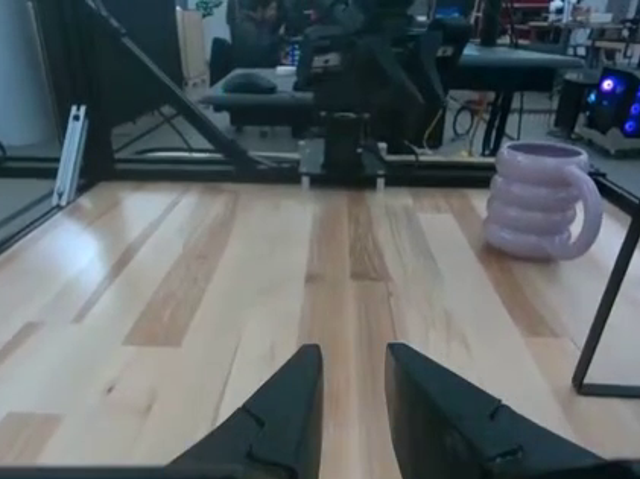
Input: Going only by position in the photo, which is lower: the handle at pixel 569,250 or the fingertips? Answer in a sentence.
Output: The fingertips are lower in the photo.
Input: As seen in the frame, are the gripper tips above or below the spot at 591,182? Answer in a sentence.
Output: In the frame, the gripper tips are below the spot at 591,182.
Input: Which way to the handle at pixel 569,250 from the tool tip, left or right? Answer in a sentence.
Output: For alignment with the handle at pixel 569,250, the direction of travel is right.
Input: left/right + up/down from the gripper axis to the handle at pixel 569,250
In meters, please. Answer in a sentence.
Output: It's 0.232 m to the right and 0.081 m down in the gripper's frame.
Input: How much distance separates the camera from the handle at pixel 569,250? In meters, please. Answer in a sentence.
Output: From the viewpoint of this photo, the handle at pixel 569,250 is 0.456 m away.
